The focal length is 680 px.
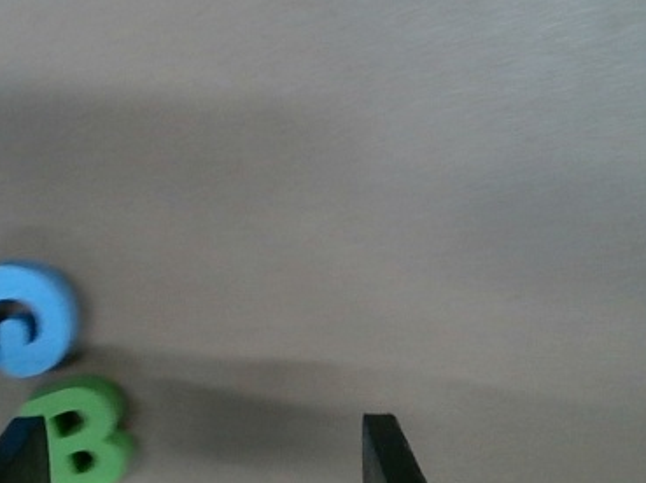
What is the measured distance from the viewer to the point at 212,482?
19.4cm

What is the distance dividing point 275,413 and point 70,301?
0.064m

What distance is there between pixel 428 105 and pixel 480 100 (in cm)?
1.3

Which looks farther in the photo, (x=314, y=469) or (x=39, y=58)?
(x=314, y=469)

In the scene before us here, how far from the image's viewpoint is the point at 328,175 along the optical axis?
0.176 metres

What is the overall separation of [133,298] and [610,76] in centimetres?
13.5

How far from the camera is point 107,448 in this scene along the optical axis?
0.602ft

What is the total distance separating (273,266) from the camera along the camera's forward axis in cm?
18.1

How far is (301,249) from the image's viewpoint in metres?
0.180

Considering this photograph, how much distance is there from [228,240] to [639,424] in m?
0.123

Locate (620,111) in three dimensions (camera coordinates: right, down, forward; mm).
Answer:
(74, -33, 177)

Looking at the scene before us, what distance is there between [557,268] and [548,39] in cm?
5.9

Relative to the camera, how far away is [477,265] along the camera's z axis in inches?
7.25

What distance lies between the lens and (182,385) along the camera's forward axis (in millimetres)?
187

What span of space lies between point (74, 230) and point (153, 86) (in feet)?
0.144

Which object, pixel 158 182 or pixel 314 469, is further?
pixel 314 469

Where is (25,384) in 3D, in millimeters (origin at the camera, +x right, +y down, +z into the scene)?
(-83, 40, 184)

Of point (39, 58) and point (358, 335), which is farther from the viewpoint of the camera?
point (358, 335)

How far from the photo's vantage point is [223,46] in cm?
16.6

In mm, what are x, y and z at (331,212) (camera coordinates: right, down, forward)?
(2, -8, 178)

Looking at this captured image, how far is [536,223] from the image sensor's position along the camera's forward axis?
18.2 cm
